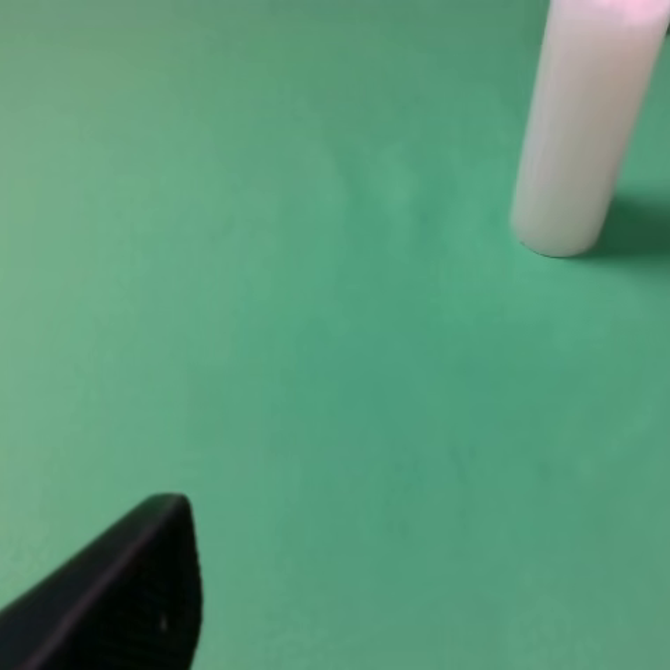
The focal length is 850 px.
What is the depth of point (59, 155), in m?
0.46
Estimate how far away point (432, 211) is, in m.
0.44
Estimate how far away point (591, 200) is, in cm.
39.4
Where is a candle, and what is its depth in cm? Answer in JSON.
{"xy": [584, 126], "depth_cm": 35.6}
